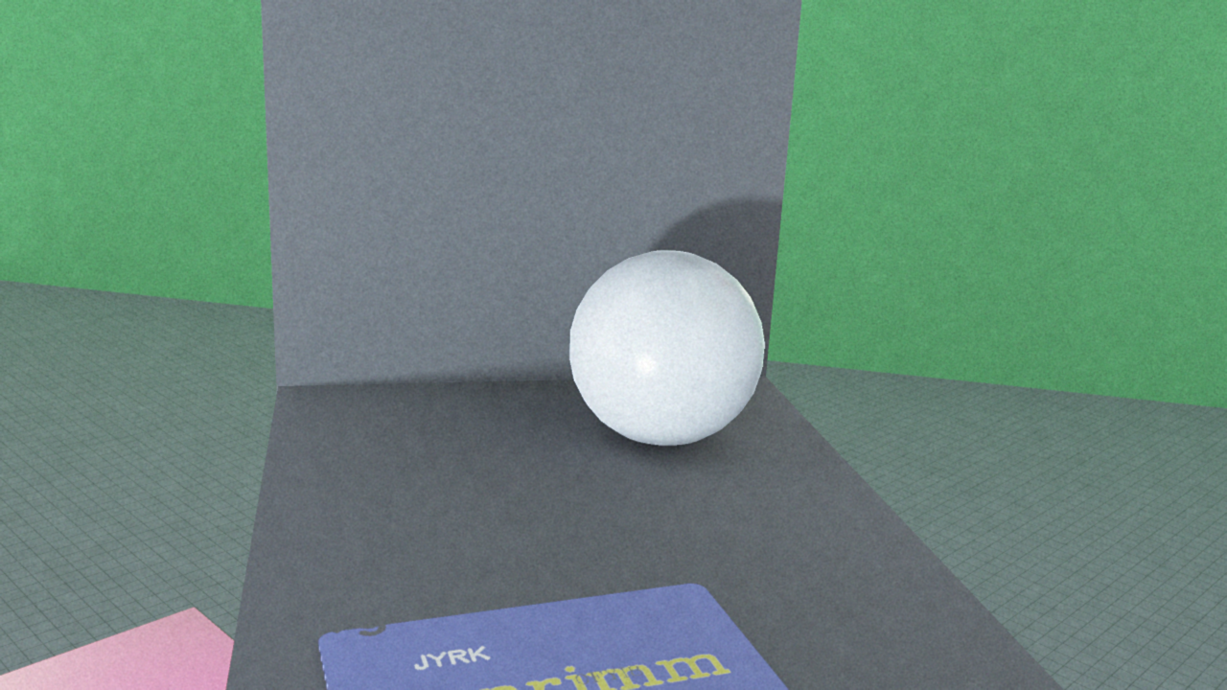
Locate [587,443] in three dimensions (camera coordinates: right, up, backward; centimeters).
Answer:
(-0.8, -2.9, -34.8)

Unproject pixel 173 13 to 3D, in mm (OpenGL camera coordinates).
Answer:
(-1496, 1127, -4027)

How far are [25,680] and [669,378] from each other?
924 millimetres

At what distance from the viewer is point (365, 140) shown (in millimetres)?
361

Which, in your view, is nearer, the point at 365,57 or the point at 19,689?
the point at 365,57

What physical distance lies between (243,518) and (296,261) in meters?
2.511

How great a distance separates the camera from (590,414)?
370mm

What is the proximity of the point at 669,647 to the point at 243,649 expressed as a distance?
87 millimetres

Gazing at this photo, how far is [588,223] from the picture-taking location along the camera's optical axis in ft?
1.259

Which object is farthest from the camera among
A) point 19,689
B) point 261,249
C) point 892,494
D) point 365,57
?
point 261,249

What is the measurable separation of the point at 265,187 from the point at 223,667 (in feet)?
10.917

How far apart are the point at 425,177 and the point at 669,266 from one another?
0.090 meters

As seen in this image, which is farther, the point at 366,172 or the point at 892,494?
the point at 892,494

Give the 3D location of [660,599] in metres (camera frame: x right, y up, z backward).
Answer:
(0.011, -0.057, -0.264)

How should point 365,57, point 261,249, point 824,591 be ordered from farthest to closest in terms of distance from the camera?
point 261,249, point 365,57, point 824,591

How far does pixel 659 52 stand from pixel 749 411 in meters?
0.117

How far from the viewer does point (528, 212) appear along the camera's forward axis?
379 mm

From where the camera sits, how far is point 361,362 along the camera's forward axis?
383 mm

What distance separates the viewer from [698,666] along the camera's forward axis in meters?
0.239

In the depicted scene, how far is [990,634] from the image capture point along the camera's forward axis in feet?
0.846

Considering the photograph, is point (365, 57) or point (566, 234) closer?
point (365, 57)

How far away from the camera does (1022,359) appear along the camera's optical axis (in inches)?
151.94

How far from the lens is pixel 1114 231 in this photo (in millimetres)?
3688
